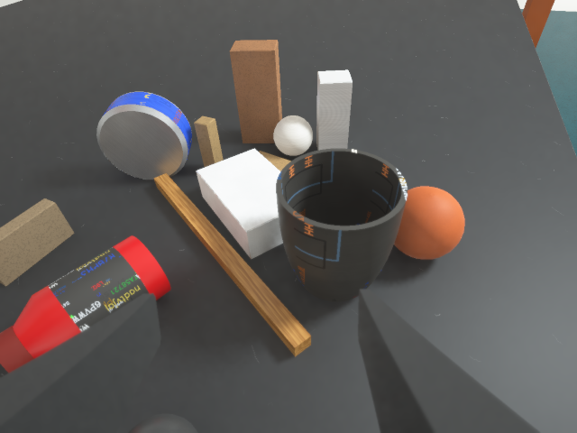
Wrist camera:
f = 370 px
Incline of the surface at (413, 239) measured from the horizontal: 79 degrees
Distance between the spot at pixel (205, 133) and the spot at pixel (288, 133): 3 in
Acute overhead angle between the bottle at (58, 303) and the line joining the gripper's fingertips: 46 degrees
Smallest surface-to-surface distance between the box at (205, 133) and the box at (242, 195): 1 in
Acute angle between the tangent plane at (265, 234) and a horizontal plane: 90 degrees
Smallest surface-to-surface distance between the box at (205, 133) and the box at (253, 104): 2 in
